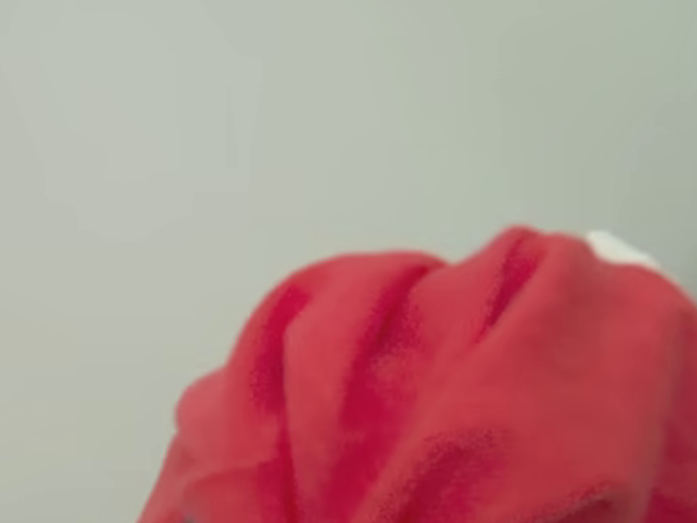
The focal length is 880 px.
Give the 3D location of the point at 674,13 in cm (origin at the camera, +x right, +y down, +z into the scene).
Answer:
(17.1, -13.0, 47.8)

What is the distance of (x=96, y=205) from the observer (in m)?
0.345

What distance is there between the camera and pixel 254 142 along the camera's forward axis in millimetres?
373

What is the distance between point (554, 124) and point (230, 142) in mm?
177

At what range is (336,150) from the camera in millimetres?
394

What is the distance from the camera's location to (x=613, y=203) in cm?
49.1

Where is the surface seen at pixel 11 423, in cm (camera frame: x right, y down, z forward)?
(-13.6, 6.6, 34.7)

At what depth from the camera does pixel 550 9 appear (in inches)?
17.12

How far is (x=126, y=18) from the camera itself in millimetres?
334

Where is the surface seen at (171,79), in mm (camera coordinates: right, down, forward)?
(-69, -71, 349)

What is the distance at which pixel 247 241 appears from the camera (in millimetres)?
382

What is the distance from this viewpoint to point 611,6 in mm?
454

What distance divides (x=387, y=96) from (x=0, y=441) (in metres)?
0.222

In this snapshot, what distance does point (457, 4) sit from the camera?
16.04 inches
